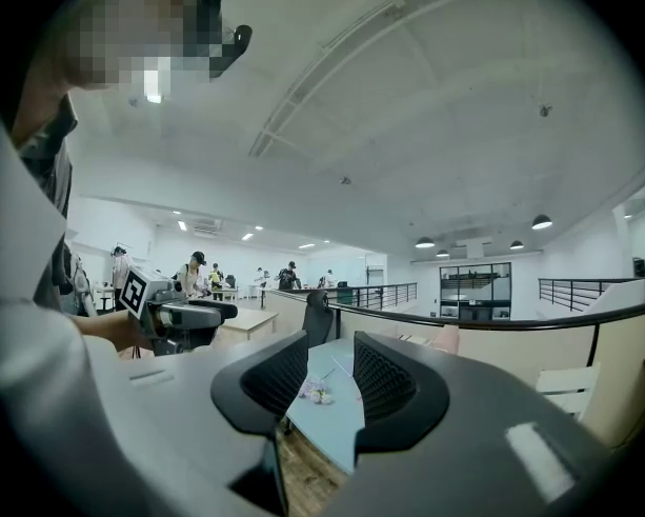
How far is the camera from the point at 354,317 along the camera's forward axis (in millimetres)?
1294

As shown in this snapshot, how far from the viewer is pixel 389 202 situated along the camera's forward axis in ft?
13.05

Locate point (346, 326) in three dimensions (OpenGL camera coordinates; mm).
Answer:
(209, -604, -1322)

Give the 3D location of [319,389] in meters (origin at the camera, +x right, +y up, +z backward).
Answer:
(-0.020, -0.590, -0.602)

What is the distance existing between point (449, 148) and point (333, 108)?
2.20 meters

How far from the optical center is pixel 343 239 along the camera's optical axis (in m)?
3.80

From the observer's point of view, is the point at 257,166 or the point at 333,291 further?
the point at 333,291

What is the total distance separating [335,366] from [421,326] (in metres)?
0.60

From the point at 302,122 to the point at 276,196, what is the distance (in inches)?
54.46

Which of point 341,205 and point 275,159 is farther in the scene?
point 341,205

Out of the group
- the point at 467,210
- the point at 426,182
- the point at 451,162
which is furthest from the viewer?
the point at 467,210

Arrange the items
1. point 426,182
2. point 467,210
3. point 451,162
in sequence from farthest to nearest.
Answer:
1. point 467,210
2. point 426,182
3. point 451,162

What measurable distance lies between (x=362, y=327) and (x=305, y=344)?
4.155 feet

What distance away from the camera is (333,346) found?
1.12 meters

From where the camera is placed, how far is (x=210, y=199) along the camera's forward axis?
2.19 m

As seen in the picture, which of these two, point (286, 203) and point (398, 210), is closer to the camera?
point (286, 203)

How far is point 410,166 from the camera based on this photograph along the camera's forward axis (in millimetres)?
2689

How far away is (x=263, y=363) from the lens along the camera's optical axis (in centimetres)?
6.6

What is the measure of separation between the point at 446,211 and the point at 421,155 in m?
2.40

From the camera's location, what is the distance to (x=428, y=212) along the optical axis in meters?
4.08

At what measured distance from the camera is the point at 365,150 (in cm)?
249.0

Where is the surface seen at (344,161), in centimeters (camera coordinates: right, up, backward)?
(42.5, 192.4, -282.5)

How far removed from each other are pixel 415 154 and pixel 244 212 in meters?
3.30
